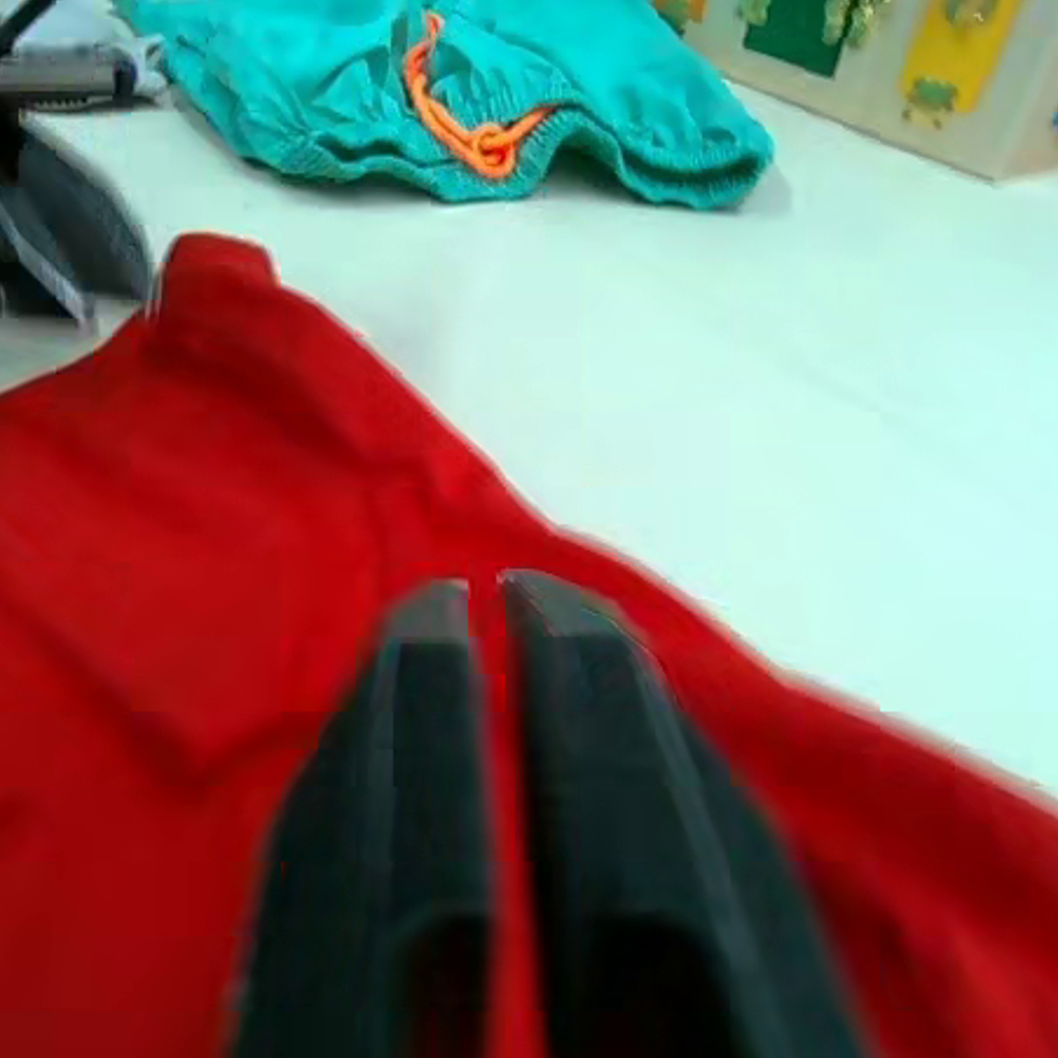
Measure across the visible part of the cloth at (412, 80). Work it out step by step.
True size ≈ 28.4 cm
Endpoints: (172, 73), (728, 91)
Size in pixels = √((728 - 172)² + (91 - 73)²) = 556 px
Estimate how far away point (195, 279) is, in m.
0.280
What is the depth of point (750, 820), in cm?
6.3
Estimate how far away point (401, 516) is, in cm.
23.8
